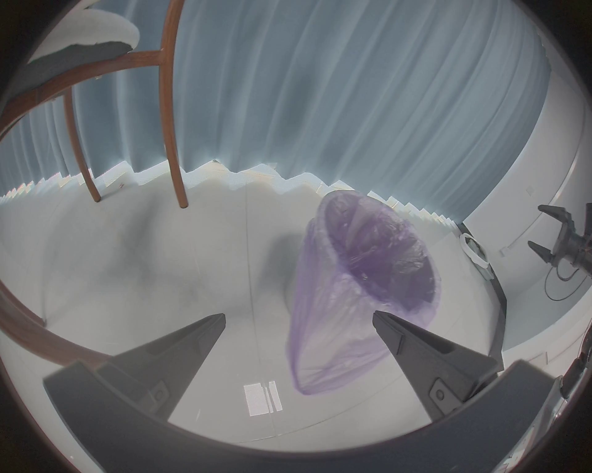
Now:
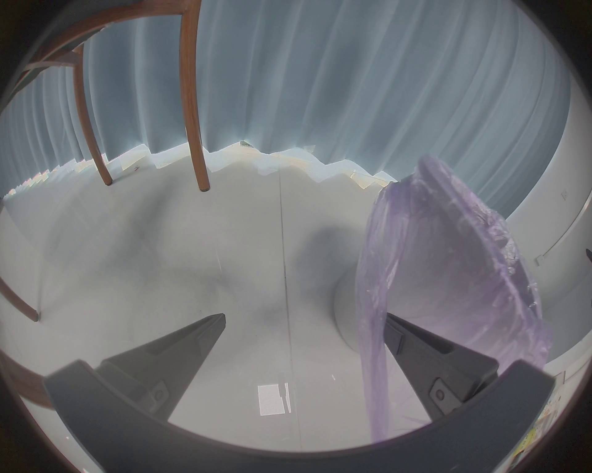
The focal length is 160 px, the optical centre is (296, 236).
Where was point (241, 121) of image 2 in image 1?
[212, 143]
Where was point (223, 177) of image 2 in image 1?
[199, 194]
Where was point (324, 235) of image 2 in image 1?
[281, 241]
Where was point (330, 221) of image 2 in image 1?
[287, 229]
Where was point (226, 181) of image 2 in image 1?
[202, 197]
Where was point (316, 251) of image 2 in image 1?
[274, 254]
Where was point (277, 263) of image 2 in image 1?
[243, 264]
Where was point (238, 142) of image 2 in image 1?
[210, 161]
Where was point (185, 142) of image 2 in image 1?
[164, 162]
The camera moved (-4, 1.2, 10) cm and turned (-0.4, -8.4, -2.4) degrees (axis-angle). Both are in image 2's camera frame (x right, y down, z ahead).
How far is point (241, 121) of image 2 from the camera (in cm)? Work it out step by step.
Match in image 1: (212, 143)
Lens distortion: too large to triangulate
Depth ≈ 42.4 cm
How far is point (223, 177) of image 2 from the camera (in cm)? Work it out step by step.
Match in image 1: (199, 194)
Lens distortion: too large to triangulate
Depth ≈ 40.2 cm
